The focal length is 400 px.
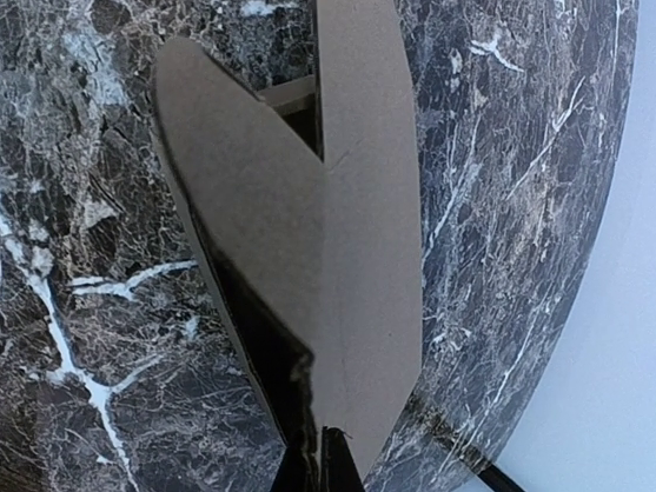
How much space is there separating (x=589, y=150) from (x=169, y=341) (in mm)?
447

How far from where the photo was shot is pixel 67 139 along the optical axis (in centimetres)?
13.8

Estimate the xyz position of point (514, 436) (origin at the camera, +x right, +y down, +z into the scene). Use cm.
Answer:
(35.2, 35.7, 64.8)

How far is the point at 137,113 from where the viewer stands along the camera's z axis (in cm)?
15.1

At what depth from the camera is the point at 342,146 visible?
0.13 meters

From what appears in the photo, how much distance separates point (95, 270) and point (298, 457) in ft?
0.45

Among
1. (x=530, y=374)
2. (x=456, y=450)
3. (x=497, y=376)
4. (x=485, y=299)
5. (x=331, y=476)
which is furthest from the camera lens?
(x=530, y=374)

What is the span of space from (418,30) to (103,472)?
33.8 cm

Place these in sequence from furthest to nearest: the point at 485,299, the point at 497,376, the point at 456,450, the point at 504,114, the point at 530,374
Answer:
the point at 530,374, the point at 456,450, the point at 497,376, the point at 485,299, the point at 504,114

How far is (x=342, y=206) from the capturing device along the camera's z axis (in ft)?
0.43

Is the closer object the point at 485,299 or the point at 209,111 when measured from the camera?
the point at 209,111

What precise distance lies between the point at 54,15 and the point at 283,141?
11.1 cm

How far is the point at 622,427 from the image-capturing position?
18.60 inches

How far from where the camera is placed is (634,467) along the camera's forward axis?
44.7 cm

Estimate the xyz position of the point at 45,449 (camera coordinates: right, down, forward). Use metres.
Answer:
(-0.166, 0.121, 0.177)

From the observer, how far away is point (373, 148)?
14.0 centimetres

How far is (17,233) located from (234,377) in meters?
0.15

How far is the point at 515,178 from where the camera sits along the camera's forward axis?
1.023 feet

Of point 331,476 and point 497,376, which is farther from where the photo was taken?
point 497,376

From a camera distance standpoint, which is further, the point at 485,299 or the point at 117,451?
the point at 485,299

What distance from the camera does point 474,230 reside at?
0.998 ft

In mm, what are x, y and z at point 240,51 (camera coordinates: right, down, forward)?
(-39, -87, 163)

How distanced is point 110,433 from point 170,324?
0.09 metres
